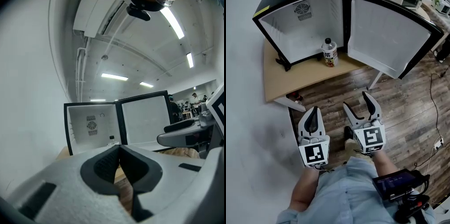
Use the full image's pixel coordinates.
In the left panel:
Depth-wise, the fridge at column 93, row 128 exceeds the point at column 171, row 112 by 0.27 m.
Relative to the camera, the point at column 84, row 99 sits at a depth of 4.92 m.
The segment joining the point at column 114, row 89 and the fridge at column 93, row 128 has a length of 4.79 m.
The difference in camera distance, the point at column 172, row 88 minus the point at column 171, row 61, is 1.53 m.
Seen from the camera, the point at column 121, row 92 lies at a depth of 5.59 m.
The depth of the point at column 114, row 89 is 5.04 m.
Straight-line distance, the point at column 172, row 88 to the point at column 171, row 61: 2.26 m.
